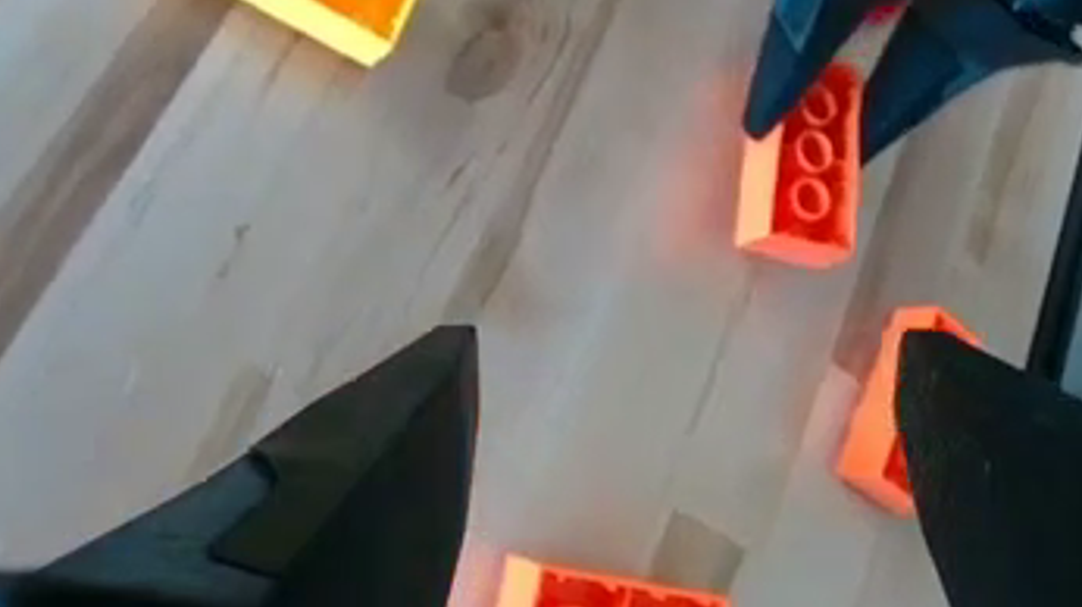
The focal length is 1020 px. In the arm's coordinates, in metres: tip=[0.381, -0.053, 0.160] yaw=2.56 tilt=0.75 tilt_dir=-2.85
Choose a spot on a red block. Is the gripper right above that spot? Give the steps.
Red block: pixel (805, 167)
Going straight down, the gripper lands at: (303, 398)
Error right in the image ~ 0.149 m
Error up in the image ~ 0.074 m
Image right, in the arm's axes = (cos(yaw), sin(yaw)) = (cos(2.56), sin(2.56)) = (-0.836, 0.549)
Image up, in the arm's axes = (-sin(yaw), cos(yaw)) = (-0.549, -0.836)
Move = error right * image right + error up * image up = 0.149 * (-0.836, 0.549) + 0.074 * (-0.549, -0.836) = (-0.165, 0.020) m
Target = tip + move = (0.381, -0.053) + (-0.165, 0.020) = (0.216, -0.033) m
Distance to move = sqrt((-0.165)**2 + 0.020**2) = 0.166 m
Lined up (within 0.02 m)? 0.166 >= 0.02, so no
